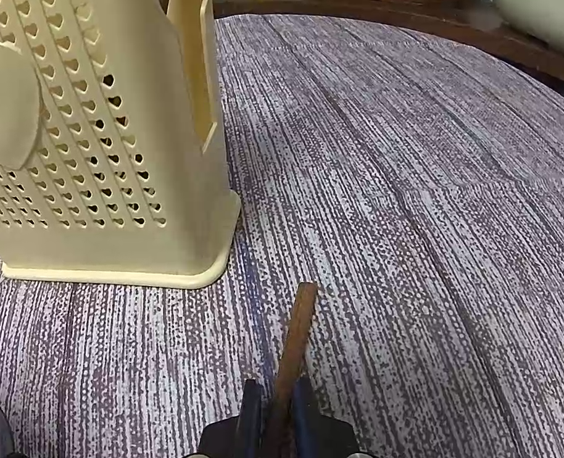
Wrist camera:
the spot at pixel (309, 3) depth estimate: 57.6 centimetres
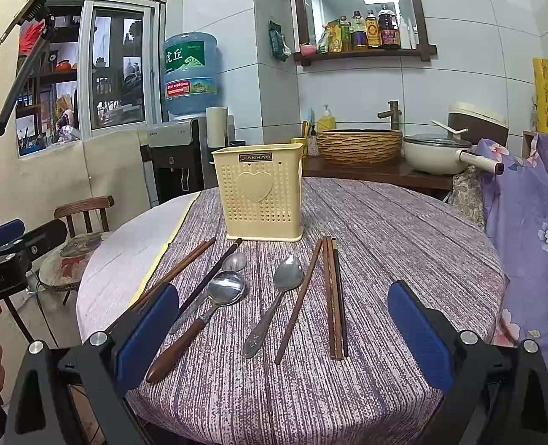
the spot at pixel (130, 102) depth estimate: 104.7 centimetres
